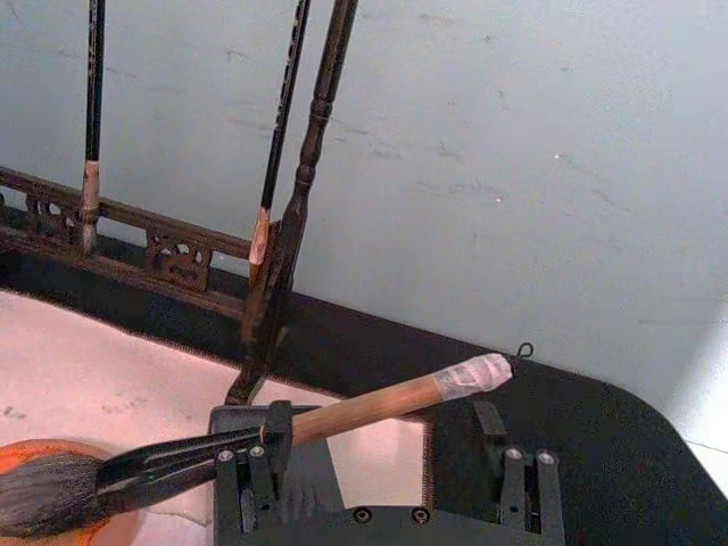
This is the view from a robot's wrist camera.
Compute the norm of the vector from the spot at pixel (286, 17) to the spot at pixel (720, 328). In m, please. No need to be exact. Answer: ~0.51 metres
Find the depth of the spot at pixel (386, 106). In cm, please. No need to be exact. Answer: ~41 centimetres
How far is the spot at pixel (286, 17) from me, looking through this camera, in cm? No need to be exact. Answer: ~40 centimetres
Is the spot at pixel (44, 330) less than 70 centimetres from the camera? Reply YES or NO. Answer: YES
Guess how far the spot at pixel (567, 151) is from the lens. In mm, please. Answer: ~403 millimetres
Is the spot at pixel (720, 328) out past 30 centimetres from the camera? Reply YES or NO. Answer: YES
